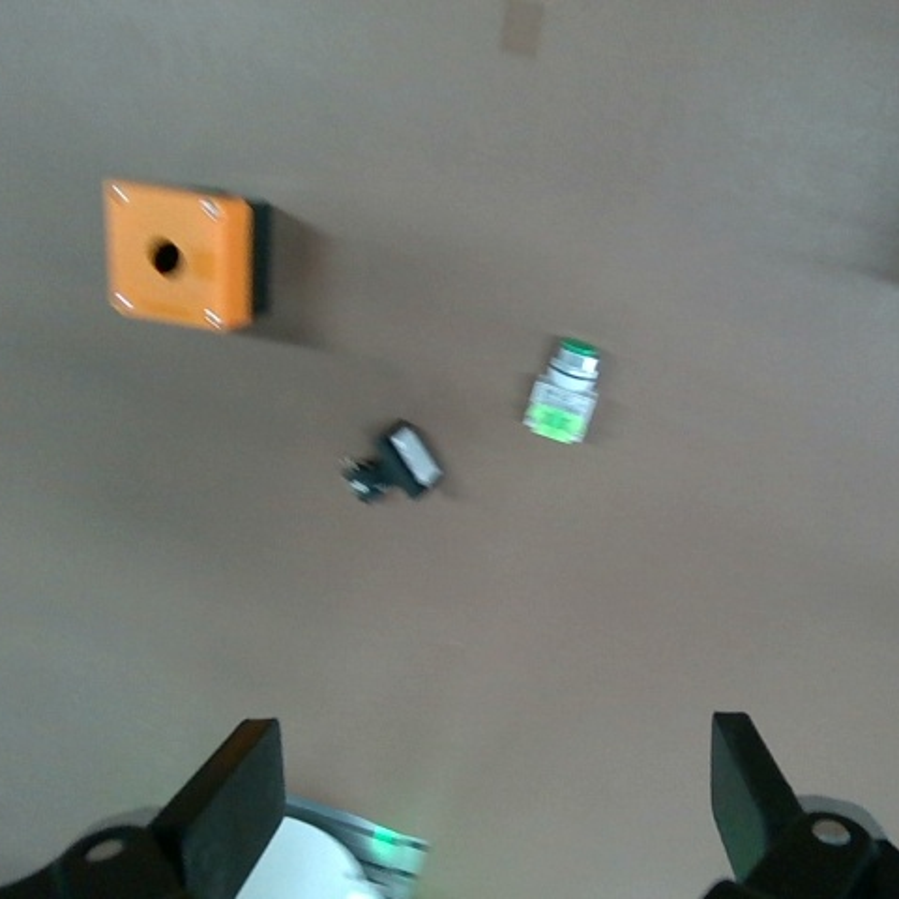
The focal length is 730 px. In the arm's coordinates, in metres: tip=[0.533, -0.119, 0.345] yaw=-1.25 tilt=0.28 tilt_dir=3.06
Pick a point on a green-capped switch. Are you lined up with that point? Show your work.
Green-capped switch: pixel (564, 397)
Where the gripper would land: (588, 380)
Error right in the image ≈ -0.015 m
Error up in the image ≈ -0.011 m
Image right, in the arm's axes = (cos(yaw), sin(yaw)) = (cos(-1.25), sin(-1.25)) = (0.315, -0.949)
Image up, in the arm's axes = (-sin(yaw), cos(yaw)) = (0.949, 0.315)
Move = error right · image right + error up · image up = -0.015 · (0.315, -0.949) + (-0.011) · (0.949, 0.315) = (-0.015, 0.011) m
Target = tip + move = (0.533, -0.119) + (-0.015, 0.011) = (0.518, -0.108) m
Length of the move = √((-0.015)² + 0.011²) = 0.019 m
Lined up (within 0.02 m)? 0.019 < 0.02, so yes
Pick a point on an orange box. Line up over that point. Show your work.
Orange box: pixel (186, 261)
Where the gripper would land: (588, 380)
Error right in the image ≈ -0.238 m
Error up in the image ≈ 0.081 m
Image right, in the arm's axes = (cos(yaw), sin(yaw)) = (cos(-1.25), sin(-1.25)) = (0.315, -0.949)
Image up, in the arm's axes = (-sin(yaw), cos(yaw)) = (0.949, 0.315)
Move = error right · image right + error up · image up = -0.238 · (0.315, -0.949) + 0.081 · (0.949, 0.315) = (0.002, 0.251) m
Target = tip + move = (0.533, -0.119) + (0.002, 0.251) = (0.535, 0.132) m
Length of the move = √(0.002² + 0.251²) = 0.251 m
Lined up before the move (within 0.02 m)? 0.251 ≥ 0.02, so no
